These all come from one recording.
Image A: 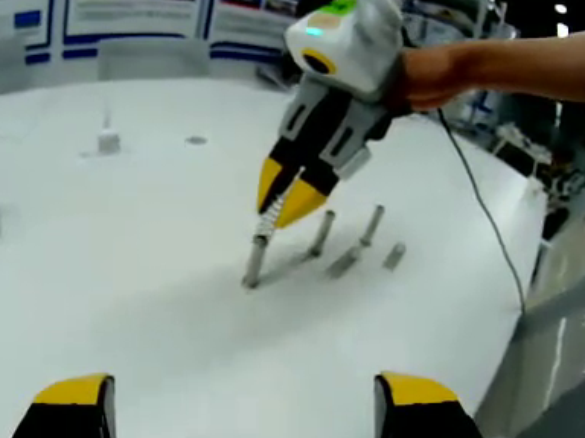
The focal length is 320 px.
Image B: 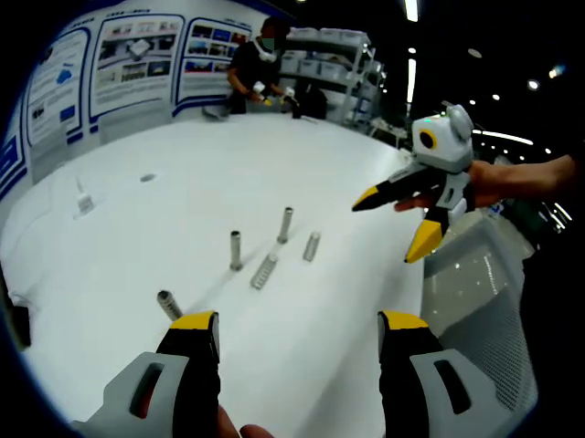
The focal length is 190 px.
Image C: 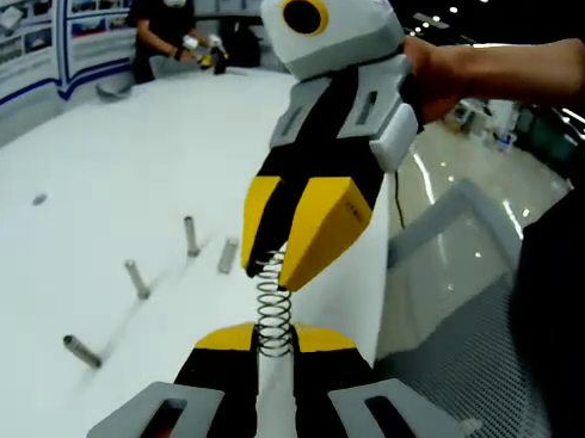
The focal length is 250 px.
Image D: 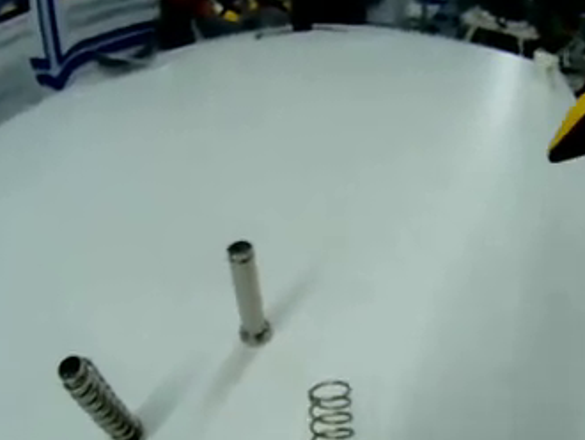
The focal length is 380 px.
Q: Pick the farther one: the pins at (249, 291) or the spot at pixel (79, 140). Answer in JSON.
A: {"answer": "spot at pixel (79, 140)"}
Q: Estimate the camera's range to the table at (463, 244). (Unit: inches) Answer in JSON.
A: {"answer_in": 9.7}
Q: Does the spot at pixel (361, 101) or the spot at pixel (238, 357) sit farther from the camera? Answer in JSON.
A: {"answer": "spot at pixel (361, 101)"}
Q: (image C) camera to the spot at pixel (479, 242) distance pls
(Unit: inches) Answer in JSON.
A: {"answer_in": 9.5}
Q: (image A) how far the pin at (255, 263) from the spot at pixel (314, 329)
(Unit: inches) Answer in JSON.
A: {"answer_in": 3.3}
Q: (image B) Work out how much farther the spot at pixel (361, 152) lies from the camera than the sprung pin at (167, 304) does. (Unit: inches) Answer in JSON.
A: {"answer_in": 29.6}
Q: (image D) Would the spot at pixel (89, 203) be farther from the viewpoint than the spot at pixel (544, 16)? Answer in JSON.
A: {"answer": false}
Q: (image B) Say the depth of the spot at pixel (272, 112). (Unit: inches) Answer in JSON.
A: {"answer_in": 56.9}
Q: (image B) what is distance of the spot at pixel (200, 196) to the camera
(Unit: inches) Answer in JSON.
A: {"answer_in": 13.2}
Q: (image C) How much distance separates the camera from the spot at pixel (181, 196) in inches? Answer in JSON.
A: {"answer_in": 15.0}
